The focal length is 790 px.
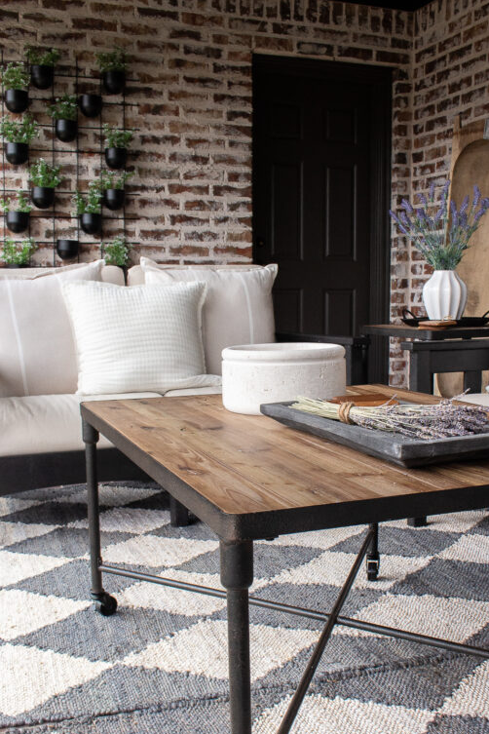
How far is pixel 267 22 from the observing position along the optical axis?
520 cm

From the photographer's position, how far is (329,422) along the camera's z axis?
4.41ft

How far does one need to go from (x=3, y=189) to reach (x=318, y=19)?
2342 mm

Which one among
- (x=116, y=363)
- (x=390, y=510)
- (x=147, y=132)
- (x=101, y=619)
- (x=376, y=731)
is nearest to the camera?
(x=390, y=510)

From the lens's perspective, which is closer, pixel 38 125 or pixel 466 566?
pixel 466 566

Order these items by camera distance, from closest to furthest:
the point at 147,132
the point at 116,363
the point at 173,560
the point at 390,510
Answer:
1. the point at 390,510
2. the point at 173,560
3. the point at 116,363
4. the point at 147,132

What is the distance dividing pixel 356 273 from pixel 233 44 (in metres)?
1.71

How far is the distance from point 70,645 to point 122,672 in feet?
0.62

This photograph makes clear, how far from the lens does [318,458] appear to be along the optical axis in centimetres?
123

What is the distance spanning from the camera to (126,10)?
16.1 ft

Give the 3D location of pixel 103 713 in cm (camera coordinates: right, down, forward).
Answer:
(-26, 65, 144)

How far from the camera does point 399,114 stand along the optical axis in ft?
18.1

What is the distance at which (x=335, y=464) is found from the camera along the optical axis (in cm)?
118

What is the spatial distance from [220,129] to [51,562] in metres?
3.50

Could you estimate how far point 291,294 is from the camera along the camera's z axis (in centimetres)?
552

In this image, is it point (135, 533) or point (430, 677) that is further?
point (135, 533)

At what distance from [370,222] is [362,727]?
468 centimetres

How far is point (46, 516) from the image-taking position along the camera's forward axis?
280 centimetres

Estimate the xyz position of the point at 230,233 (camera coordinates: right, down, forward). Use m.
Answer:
(-0.09, -0.85, 5.12)

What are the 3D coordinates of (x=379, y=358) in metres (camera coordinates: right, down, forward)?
(0.97, -0.06, 5.61)

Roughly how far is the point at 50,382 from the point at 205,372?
575 millimetres

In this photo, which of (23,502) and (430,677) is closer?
(430,677)

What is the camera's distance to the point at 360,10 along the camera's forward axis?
17.7ft
